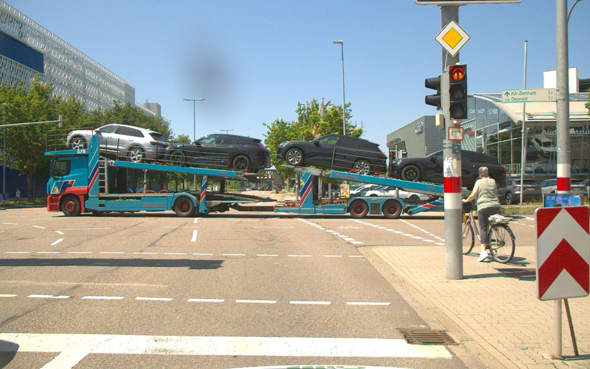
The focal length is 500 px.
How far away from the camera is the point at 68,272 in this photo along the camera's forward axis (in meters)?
8.14

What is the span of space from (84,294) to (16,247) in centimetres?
630

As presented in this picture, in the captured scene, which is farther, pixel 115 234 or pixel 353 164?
pixel 353 164

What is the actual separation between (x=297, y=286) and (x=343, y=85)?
26145mm

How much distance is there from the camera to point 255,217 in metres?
21.7

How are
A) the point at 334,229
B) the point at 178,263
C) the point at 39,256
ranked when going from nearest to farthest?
the point at 178,263, the point at 39,256, the point at 334,229

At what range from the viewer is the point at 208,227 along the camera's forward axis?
16639 millimetres

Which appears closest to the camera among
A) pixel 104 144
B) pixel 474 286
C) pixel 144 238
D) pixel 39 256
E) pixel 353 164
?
pixel 474 286

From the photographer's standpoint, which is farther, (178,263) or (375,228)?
(375,228)

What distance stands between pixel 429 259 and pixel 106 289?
19.3 feet

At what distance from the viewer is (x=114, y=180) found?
23975 mm

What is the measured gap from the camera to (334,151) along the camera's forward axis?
2094 centimetres

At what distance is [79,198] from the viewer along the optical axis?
22705 mm

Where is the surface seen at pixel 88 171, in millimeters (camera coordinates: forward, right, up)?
(22626, -9633, 444)

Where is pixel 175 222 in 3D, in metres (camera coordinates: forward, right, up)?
(18.96, -4.74, -1.48)

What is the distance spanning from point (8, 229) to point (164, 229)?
541 cm

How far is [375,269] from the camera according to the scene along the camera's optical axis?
8.80 metres

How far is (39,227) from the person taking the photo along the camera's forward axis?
1714cm

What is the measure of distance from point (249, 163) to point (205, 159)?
6.36ft

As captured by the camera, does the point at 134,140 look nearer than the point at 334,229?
No

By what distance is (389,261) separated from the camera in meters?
9.57

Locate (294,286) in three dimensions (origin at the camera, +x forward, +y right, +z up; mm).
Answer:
(7384, -82, -1484)

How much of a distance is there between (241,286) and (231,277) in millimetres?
584
